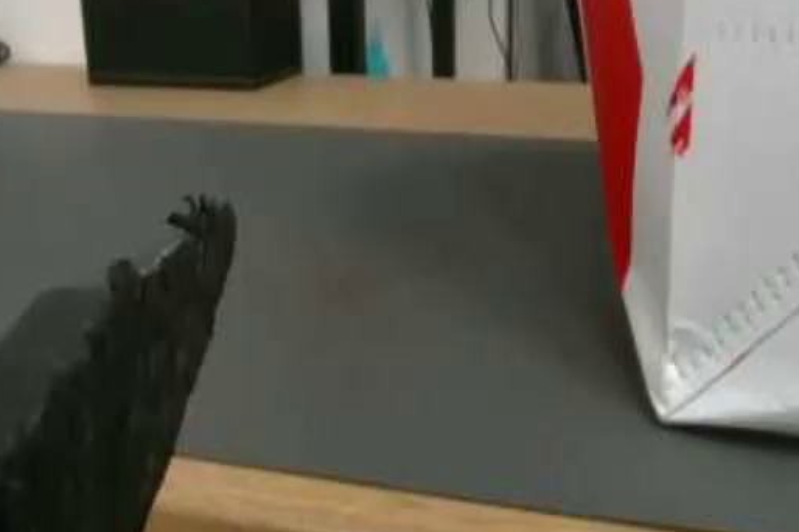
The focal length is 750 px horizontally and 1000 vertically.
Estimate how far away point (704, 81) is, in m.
0.245
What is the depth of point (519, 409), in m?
0.286
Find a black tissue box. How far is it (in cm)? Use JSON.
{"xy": [221, 24], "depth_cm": 77.9}
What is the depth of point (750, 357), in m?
0.255
